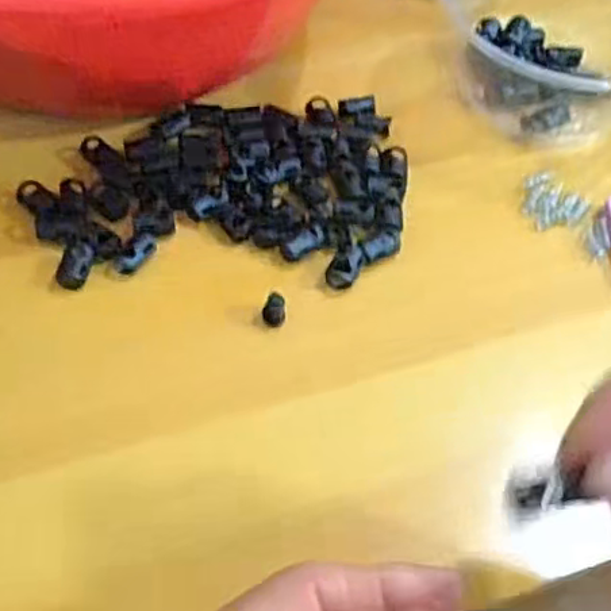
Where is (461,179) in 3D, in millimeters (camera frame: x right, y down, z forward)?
(80, -64, 406)

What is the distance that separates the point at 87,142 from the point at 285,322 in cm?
14.1

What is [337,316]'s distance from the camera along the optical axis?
13.91 inches

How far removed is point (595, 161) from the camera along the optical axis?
0.42 meters

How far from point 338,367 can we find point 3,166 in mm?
193

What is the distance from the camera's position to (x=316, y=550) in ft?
0.94

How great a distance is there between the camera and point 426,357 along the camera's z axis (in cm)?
34.7

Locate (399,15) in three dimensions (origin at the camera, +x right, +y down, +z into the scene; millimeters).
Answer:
(54, -167, 459)

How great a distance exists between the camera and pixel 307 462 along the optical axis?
307 mm

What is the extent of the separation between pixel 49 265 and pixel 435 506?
196 mm

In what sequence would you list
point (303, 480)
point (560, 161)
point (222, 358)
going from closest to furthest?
point (303, 480) < point (222, 358) < point (560, 161)

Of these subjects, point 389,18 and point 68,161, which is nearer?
point 68,161

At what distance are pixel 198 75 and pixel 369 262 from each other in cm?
12.6

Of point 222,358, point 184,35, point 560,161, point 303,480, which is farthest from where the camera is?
point 560,161

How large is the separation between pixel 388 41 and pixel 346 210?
127 millimetres

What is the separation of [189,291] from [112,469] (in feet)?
0.29

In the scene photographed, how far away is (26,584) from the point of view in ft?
0.91

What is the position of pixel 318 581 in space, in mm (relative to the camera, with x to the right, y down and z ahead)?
(4, 80, 227)

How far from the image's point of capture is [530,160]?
1.368 ft

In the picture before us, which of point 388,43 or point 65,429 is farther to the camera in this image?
point 388,43

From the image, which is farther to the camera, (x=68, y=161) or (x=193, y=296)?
(x=68, y=161)

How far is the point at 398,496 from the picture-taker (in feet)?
1.00

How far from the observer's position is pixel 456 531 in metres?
0.29
